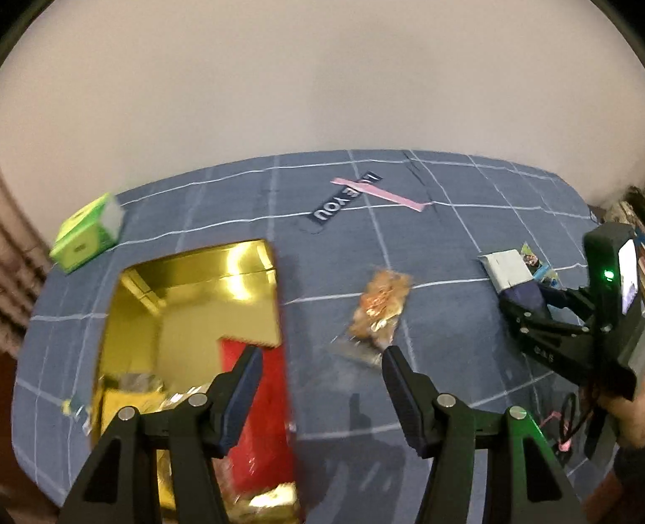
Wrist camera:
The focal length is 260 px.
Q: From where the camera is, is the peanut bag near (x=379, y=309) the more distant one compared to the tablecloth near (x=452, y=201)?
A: no
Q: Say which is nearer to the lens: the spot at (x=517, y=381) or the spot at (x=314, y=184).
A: spot at (x=517, y=381)
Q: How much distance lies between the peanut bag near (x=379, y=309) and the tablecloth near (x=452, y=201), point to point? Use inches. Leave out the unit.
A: 8.9
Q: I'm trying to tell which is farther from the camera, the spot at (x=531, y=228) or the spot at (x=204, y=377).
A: spot at (x=531, y=228)
